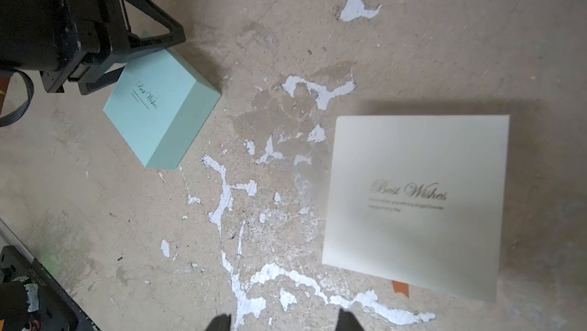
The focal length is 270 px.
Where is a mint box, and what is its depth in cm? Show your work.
Location: (164, 108)
Opposite edges: (131, 148), (185, 61)
Size in pixels = sqrt((185 - 131)^2 + (148 - 61)^2) = 102 px
Real size: about 9.6 cm
Distance from the camera = focal length * real size / size in pixels = 270 * 9.6 / 102 = 25.4 cm
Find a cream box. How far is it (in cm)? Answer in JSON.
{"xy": [416, 203], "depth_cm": 15.4}
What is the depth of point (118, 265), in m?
0.31
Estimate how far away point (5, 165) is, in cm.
44.8
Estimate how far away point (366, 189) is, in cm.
16.7
